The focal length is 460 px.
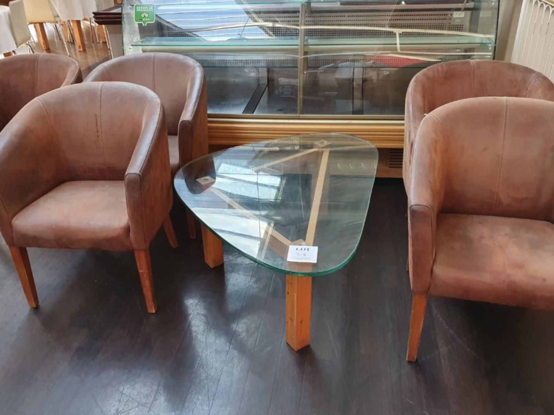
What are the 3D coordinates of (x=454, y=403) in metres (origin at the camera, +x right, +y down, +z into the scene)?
(0.61, 0.67, 1.60)

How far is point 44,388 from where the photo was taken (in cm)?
168

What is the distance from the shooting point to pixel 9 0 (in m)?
7.50

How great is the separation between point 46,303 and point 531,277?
1974 mm

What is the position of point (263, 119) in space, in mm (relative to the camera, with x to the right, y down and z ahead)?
(-85, -536, 2797)

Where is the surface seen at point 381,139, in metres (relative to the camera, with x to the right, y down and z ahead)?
(0.61, -0.40, 2.73)

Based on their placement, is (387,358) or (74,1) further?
(74,1)

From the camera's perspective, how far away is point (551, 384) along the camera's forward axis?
166 centimetres

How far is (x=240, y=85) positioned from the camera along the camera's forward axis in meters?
2.99

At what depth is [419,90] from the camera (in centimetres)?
220

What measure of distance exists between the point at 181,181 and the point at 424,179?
108 centimetres

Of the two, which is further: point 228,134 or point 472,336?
point 228,134

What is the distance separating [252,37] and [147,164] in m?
1.24

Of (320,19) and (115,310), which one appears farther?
(320,19)

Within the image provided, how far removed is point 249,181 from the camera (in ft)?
6.94

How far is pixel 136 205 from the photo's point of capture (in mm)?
1763

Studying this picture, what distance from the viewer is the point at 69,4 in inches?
240

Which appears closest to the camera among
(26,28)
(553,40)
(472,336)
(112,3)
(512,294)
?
(512,294)

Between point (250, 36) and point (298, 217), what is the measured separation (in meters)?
1.35

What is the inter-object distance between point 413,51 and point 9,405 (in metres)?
2.55

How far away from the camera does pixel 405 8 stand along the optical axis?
8.41 feet

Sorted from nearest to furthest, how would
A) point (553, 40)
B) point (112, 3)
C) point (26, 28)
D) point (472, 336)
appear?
point (472, 336) < point (553, 40) < point (26, 28) < point (112, 3)

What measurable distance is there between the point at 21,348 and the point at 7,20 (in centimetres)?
414
